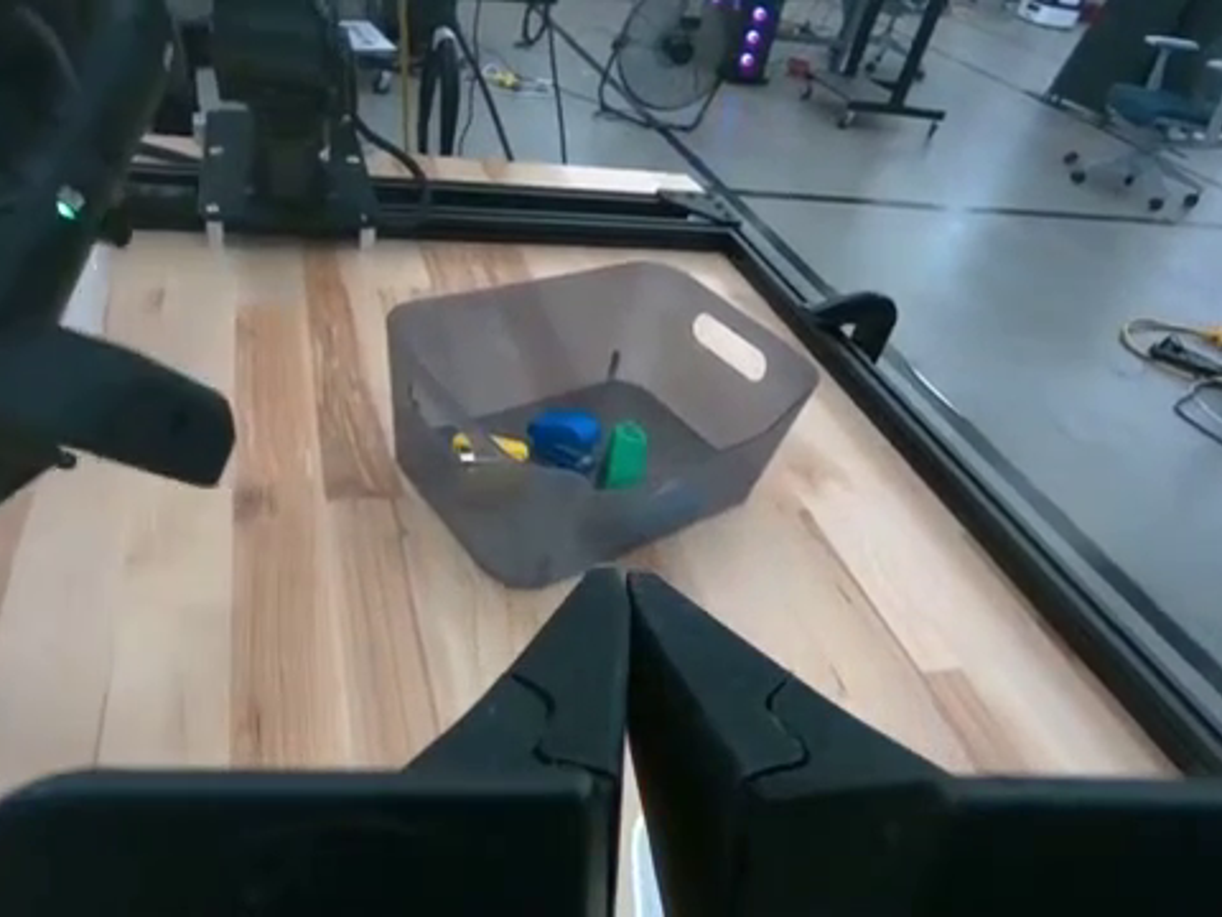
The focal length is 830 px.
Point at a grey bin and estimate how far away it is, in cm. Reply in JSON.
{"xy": [609, 342], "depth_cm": 51.8}
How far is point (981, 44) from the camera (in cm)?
555.8
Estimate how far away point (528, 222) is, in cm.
66.5
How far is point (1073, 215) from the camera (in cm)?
391.6
